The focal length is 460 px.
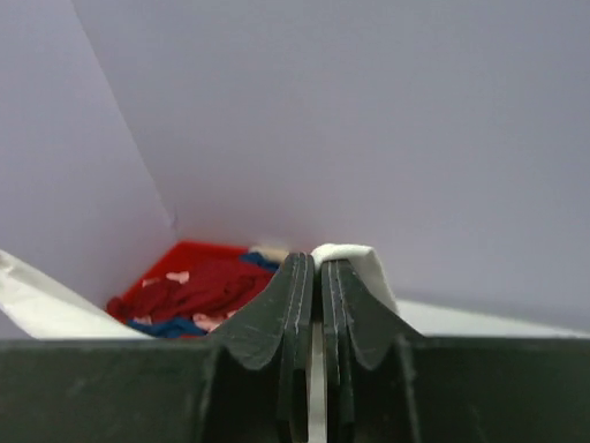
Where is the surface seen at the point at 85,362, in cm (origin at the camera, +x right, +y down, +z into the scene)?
(-1.4, 1.0, 3.2)

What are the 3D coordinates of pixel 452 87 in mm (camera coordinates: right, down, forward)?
(240, -205, 670)

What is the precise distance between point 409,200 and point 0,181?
0.741 metres

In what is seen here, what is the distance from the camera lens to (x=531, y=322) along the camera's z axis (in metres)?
0.843

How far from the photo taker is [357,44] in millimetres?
700

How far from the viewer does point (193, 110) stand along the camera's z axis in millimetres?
943

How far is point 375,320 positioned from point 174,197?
1.104 m

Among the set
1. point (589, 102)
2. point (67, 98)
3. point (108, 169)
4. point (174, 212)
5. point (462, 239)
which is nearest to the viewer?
point (589, 102)

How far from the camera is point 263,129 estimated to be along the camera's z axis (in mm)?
888

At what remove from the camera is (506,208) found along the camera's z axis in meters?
0.744

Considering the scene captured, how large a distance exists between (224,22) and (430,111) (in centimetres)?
39.2

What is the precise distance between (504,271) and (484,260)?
4.1cm

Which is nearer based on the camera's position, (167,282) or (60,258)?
(60,258)

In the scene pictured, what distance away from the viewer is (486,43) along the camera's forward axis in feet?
2.006

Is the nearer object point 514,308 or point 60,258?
point 514,308

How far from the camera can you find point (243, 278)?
0.981 m

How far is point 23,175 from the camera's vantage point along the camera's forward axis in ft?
2.849

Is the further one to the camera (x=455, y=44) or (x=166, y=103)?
(x=166, y=103)

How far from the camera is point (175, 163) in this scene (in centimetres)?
106.3

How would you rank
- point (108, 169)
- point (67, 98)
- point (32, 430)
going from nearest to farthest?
point (32, 430)
point (67, 98)
point (108, 169)

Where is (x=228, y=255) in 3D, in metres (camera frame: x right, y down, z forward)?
(-0.161, 0.082, 1.130)

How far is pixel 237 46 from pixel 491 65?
1.419ft

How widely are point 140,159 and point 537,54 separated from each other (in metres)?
0.868
